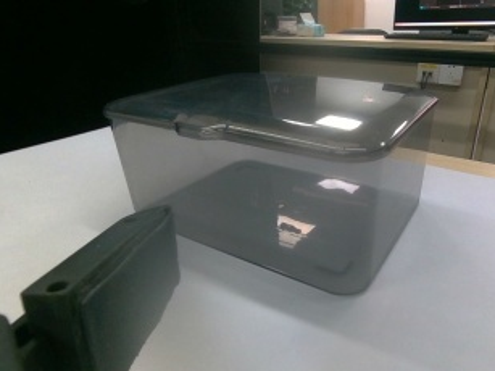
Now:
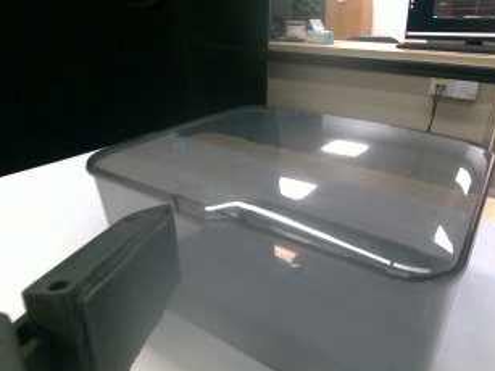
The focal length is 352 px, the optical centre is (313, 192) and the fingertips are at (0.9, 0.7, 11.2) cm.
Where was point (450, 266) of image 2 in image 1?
[381, 145]
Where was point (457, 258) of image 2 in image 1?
[387, 140]
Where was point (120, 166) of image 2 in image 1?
[129, 107]
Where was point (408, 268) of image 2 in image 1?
[350, 149]
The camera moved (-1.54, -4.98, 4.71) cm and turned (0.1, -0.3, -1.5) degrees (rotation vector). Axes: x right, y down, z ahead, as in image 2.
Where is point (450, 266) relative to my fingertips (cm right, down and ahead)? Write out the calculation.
Same point in image 1: (381, 145)
Lens distortion: small
Corrected for the turn = (381, 145) rotated by (-0.1, 0.3, 1.5) degrees = (384, 147)
Disparity in y = 147 - 266 = -119 px
Pixels from centre = 147 - 192 = -45 px
Depth = (focal length * move down - pixels from centre * move ahead) / disparity = (352 * (-4.98) - (-45) * 4.71) / (-119) = (-1752.96 - (-211.95)) / (-119) = -1541.01 / (-119) = 12.9 cm
Right of the camera = (x - centre x) * depth / focal length = (450 - 313) * 12.9 / 352 = 5.0 cm
Down from the camera = (y - centre y) * depth / focal length = (266 - 192) * 12.9 / 352 = 2.7 cm
Offset = (right, down, depth) - fingertips = (5.0, 2.7, 12.9) - (0.9, 0.7, 11.2) = (4.1, 2.0, 1.7) cm
Would closing now pinch that exact spot? no
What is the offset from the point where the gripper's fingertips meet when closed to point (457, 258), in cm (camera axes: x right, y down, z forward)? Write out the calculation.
Same point in image 1: (387, 140)
Lens distortion: small
Corrected for the turn = (387, 140) rotated by (-0.1, 0.3, 1.5) degrees = (390, 143)
Disparity in y = 143 - 258 = -115 px
Pixels from centre = 143 - 192 = -49 px
Depth = (focal length * move down - pixels from centre * move ahead) / disparity = (352 * (-4.98) - (-49) * 4.71) / (-115) = (-1752.96 - (-230.79)) / (-115) = -1522.17 / (-115) = 13.2 cm
Right of the camera = (x - centre x) * depth / focal length = (457 - 313) * 13.2 / 352 = 5.4 cm
Down from the camera = (y - centre y) * depth / focal length = (258 - 192) * 13.2 / 352 = 2.5 cm
Offset = (right, down, depth) - fingertips = (5.4, 2.5, 13.2) - (0.9, 0.7, 11.2) = (4.5, 1.8, 2.0) cm
Would closing now pinch that exact spot? no
